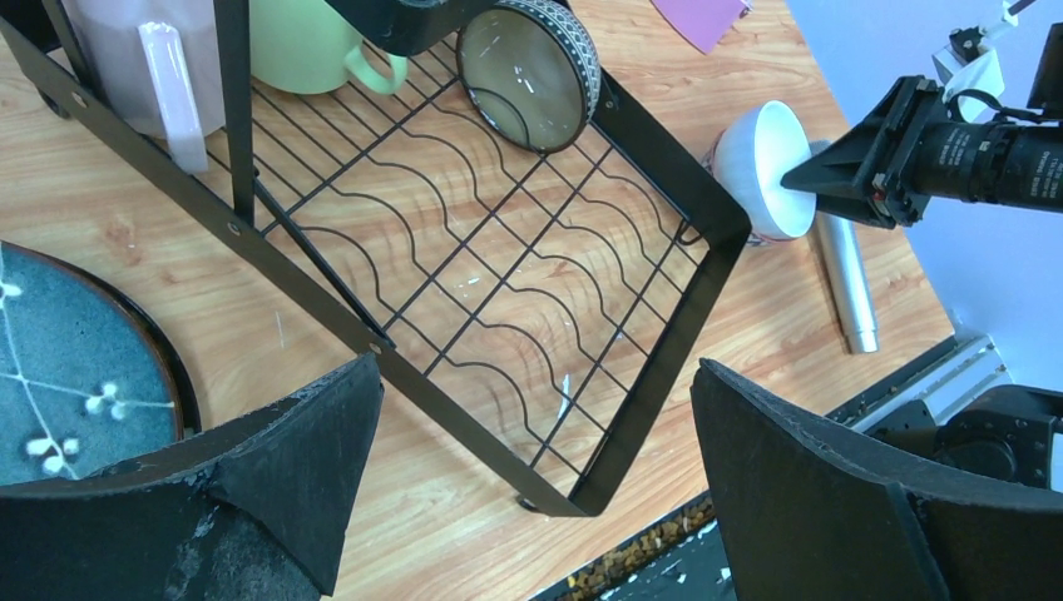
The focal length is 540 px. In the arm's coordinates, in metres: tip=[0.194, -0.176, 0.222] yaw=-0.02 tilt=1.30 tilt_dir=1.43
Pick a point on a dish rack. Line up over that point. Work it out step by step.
Dish rack: at (497, 263)
Going straight down, the gripper lands at: (392, 452)
Offset right in the picture ≈ 0.061 m
Offset up in the picture ≈ 0.140 m
Picture right, in the arm's axes = (cos(yaw), sin(yaw)) = (cos(-0.02), sin(-0.02)) = (1.000, -0.020)
Picture up, in the arm's axes = (-sin(yaw), cos(yaw)) = (0.020, 1.000)
Move = offset right × picture right + offset up × picture up = 0.061 × (1.000, -0.020) + 0.140 × (0.020, 1.000) = (0.064, 0.139) m
Goal = tip + move = (0.194, -0.176) + (0.064, 0.139) = (0.258, -0.037) m
Distance to move = √(0.064² + 0.139²) = 0.153 m
Already lined up (within 0.02 m)? 0.153 ≥ 0.02, so no
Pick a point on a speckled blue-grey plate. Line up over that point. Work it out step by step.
Speckled blue-grey plate: at (90, 385)
Going straight down, the gripper lands at: (392, 452)
Offset right in the picture ≈ -0.145 m
Offset up in the picture ≈ 0.014 m
Picture right, in the arm's axes = (cos(yaw), sin(yaw)) = (cos(-0.02), sin(-0.02)) = (1.000, -0.020)
Picture up, in the arm's axes = (-sin(yaw), cos(yaw)) = (0.020, 1.000)
Move = offset right × picture right + offset up × picture up = -0.145 × (1.000, -0.020) + 0.014 × (0.020, 1.000) = (-0.145, 0.017) m
Goal = tip + move = (0.194, -0.176) + (-0.145, 0.017) = (0.049, -0.159) m
Distance to move = √((-0.145)² + 0.017²) = 0.146 m
Already lined up (within 0.02 m)? 0.146 ≥ 0.02, so no
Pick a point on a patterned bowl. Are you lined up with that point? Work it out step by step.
Patterned bowl: at (529, 68)
Going straight down, the gripper lands at: (392, 452)
Offset right in the picture ≈ 0.056 m
Offset up in the picture ≈ 0.268 m
Picture right, in the arm's axes = (cos(yaw), sin(yaw)) = (cos(-0.02), sin(-0.02)) = (1.000, -0.020)
Picture up, in the arm's axes = (-sin(yaw), cos(yaw)) = (0.020, 1.000)
Move = offset right × picture right + offset up × picture up = 0.056 × (1.000, -0.020) + 0.268 × (0.020, 1.000) = (0.061, 0.267) m
Goal = tip + move = (0.194, -0.176) + (0.061, 0.267) = (0.255, 0.091) m
Distance to move = √(0.061² + 0.267²) = 0.274 m
Lined up (within 0.02 m)? 0.274 ≥ 0.02, so no
